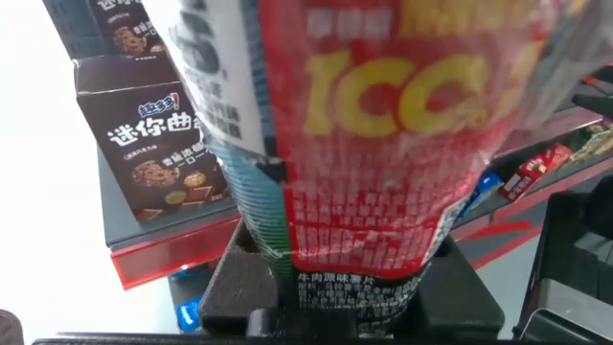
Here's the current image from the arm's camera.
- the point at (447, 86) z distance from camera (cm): 4.0
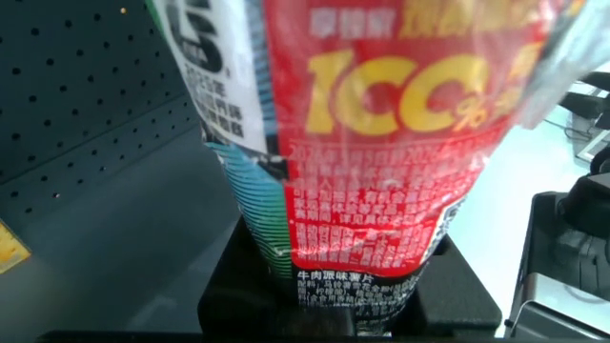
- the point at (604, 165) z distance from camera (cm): 37.2
